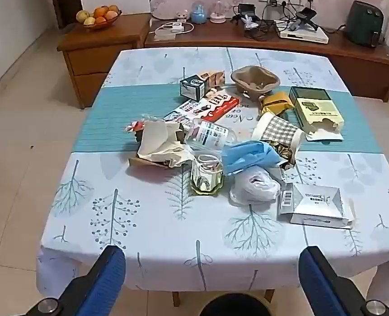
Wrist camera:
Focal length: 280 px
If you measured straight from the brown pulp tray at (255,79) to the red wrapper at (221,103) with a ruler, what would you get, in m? 0.131 m
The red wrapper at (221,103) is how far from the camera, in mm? Estimated at 597 mm.
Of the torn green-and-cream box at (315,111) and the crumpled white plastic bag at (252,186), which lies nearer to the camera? The closer one is the crumpled white plastic bag.
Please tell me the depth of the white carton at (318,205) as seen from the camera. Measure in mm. The camera is 407 mm from the white carton at (318,205).
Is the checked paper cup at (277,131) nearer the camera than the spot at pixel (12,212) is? Yes
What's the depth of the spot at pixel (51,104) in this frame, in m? 1.762 m or so.
